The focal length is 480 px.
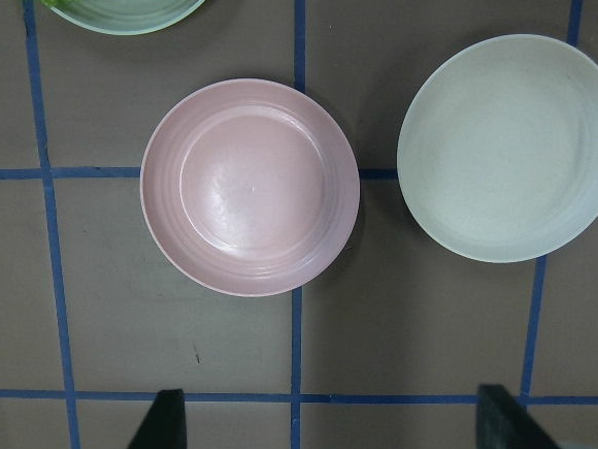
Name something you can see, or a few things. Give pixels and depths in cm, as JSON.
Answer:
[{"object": "pink plate", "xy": [248, 186], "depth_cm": 45.7}, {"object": "cream-white plate", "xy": [508, 147], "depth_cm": 44.5}]

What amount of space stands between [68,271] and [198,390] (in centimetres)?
18.3

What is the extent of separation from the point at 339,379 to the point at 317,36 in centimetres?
34.2

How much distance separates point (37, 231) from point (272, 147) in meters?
0.248

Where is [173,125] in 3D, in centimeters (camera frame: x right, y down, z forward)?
(-11.3, -8.9, 43.0)

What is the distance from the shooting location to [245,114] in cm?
43.9

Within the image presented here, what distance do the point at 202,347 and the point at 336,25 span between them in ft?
1.121

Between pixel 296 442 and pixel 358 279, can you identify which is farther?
pixel 296 442

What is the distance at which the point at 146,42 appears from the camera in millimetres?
432

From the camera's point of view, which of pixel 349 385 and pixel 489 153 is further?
pixel 349 385

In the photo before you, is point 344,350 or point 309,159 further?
point 344,350

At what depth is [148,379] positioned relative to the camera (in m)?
0.505

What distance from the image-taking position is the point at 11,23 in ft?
1.397

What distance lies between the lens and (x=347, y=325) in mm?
493

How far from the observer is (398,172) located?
42.9 centimetres

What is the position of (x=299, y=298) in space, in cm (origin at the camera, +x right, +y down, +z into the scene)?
(0.0, 7.6, 48.8)

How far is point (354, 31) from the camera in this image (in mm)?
430

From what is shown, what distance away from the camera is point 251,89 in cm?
42.5
